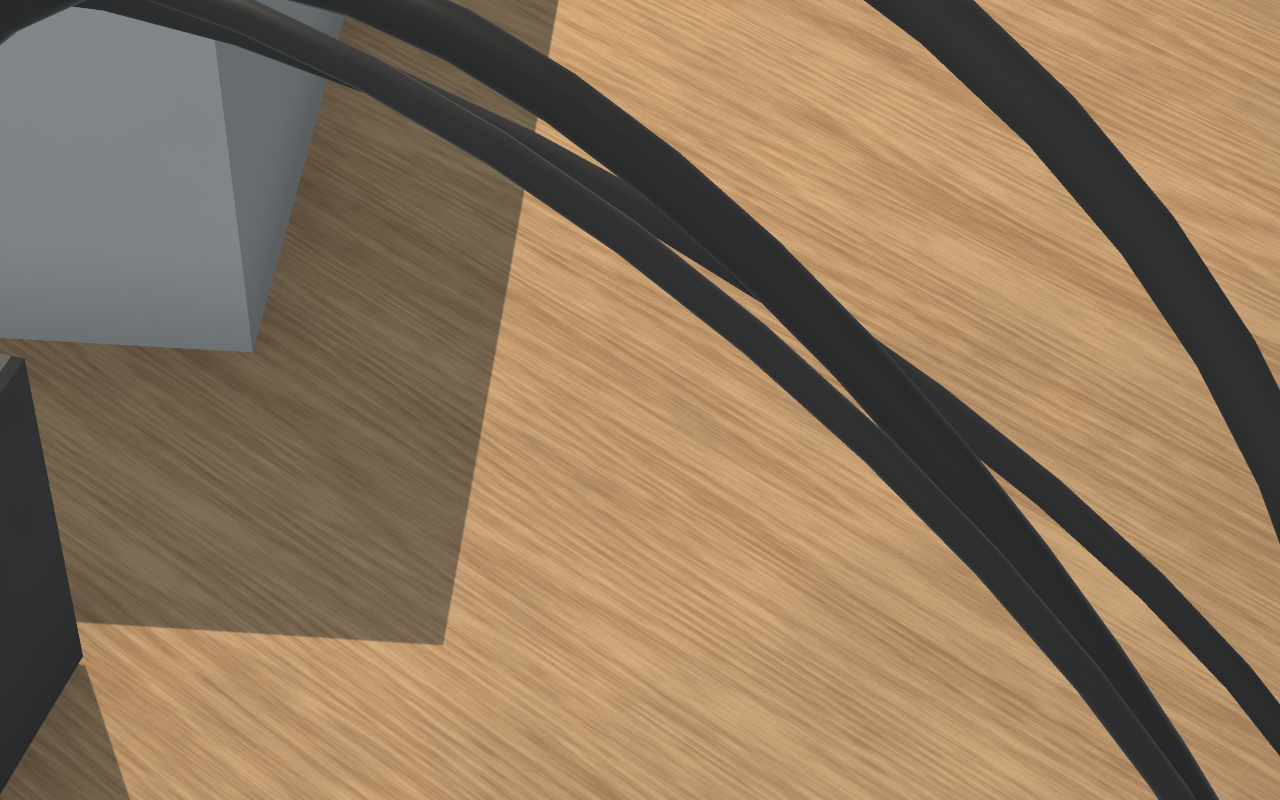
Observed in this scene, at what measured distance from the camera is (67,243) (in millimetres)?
767

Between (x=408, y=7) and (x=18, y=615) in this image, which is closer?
(x=408, y=7)

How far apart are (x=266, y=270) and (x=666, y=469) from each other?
0.14 m

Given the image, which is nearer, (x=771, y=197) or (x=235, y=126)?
(x=235, y=126)

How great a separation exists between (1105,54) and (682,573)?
0.869 feet

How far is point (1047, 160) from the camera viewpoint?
0.46 metres

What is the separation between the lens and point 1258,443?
491 mm

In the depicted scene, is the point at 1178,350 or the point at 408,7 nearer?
the point at 408,7

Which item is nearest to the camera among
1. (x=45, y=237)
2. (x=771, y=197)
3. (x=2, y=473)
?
(x=2, y=473)

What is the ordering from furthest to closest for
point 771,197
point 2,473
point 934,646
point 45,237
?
point 771,197 → point 45,237 → point 934,646 → point 2,473

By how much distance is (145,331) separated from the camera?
2.582 feet

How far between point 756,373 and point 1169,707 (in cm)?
15.6

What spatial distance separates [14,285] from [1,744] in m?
0.16

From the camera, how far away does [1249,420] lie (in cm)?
48.9

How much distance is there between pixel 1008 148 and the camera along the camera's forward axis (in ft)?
2.81

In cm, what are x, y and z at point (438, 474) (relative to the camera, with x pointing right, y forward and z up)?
(-5.4, 75.4, -2.0)

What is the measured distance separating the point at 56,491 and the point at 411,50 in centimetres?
21.5

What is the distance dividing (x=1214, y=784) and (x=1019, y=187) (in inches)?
9.07

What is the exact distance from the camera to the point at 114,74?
2.384 ft

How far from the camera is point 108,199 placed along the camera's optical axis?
2.479 feet

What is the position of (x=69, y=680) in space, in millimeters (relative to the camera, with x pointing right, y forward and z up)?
(-142, 700, -70)

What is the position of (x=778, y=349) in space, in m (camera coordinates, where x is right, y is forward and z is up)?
(0.021, 0.421, 0.008)

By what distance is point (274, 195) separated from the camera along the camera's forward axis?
808 mm
